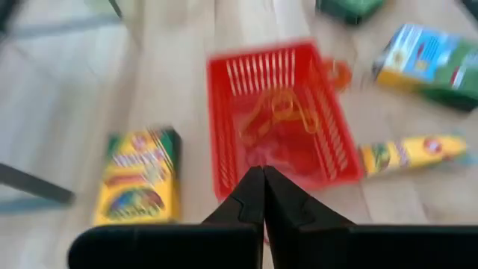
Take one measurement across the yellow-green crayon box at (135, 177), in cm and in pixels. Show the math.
Real span ≈ 7.6 cm
Opposite edges: (103, 177), (177, 177)
Span in the image = 177 - 103 = 74 px
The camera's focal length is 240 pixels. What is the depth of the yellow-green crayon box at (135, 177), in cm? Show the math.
Depth = focal length × real span / span in the image = 240 × 7.6 / 74 = 24.6 cm
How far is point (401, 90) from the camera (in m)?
0.268
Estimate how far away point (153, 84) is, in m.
0.330
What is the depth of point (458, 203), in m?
0.212
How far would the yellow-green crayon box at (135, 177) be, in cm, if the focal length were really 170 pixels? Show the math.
Depth = focal length × real span / span in the image = 170 × 7.6 / 74 = 17.5 cm
